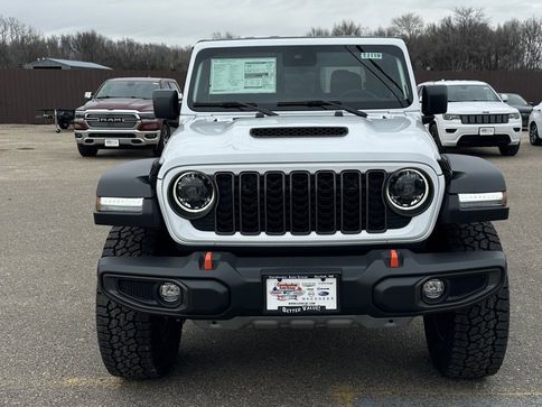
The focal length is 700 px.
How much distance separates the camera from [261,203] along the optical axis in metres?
3.22

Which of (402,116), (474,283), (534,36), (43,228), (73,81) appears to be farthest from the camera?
(534,36)

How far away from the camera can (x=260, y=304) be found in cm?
307

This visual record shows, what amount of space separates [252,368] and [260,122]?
1.39 metres

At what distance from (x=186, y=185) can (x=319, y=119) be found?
3.61 feet

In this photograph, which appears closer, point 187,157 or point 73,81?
point 187,157

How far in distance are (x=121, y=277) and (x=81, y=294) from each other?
7.53 ft

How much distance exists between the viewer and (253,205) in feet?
10.6

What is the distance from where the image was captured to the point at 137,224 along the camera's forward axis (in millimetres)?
3323

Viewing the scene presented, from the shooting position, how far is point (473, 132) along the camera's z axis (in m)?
14.0

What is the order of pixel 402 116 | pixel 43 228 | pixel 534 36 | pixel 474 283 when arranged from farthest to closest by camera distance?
1. pixel 534 36
2. pixel 43 228
3. pixel 402 116
4. pixel 474 283

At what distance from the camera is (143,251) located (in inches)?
136

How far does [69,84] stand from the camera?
30.0 metres

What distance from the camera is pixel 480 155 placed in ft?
50.9

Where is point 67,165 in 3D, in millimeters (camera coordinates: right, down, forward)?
(-4067, -762, 14099)

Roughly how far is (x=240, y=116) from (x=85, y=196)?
6.16 m

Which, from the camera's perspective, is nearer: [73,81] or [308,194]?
[308,194]

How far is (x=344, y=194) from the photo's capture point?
3208 millimetres

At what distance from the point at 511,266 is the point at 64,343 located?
12.1 feet

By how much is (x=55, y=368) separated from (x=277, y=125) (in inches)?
73.1

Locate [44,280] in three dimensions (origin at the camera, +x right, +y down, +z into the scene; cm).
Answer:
(-184, 63, 572)

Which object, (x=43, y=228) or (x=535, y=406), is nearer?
(x=535, y=406)

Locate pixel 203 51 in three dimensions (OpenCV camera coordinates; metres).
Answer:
(-0.46, -1.03, 4.72)
